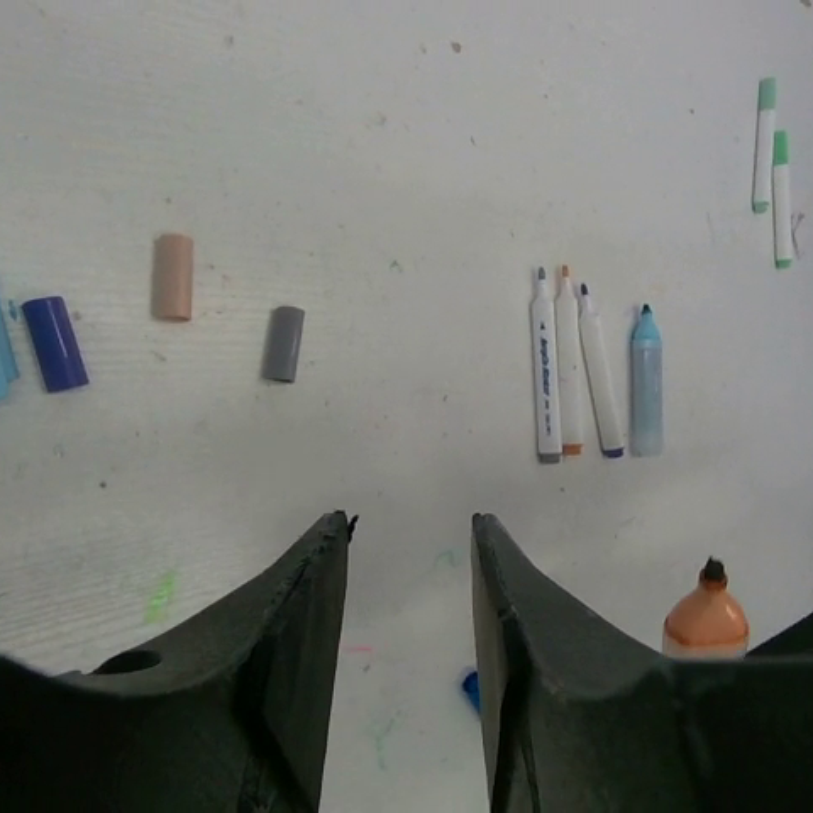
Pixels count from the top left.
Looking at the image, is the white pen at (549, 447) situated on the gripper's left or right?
The answer is right.
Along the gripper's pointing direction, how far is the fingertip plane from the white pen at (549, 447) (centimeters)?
The white pen at (549, 447): 15.5 cm.
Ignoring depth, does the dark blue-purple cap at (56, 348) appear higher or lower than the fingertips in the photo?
The dark blue-purple cap at (56, 348) is higher in the photo.
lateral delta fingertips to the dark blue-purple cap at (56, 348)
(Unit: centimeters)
Roughly 11.9 cm left for the dark blue-purple cap at (56, 348).
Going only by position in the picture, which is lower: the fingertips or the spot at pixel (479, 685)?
The spot at pixel (479, 685) is lower in the picture.
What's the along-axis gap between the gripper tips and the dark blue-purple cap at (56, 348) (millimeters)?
Approximately 77 mm.
